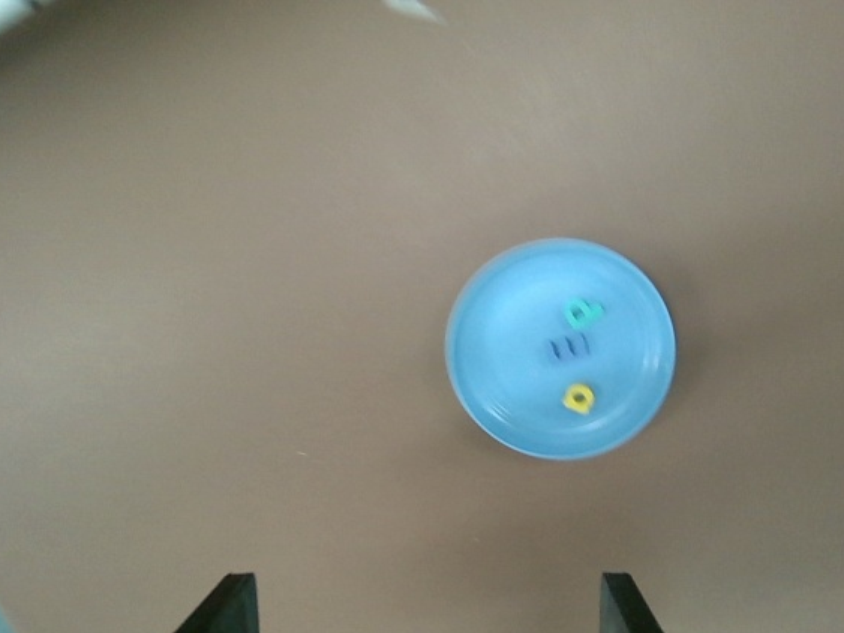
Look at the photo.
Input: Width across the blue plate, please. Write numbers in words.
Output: Twenty centimetres
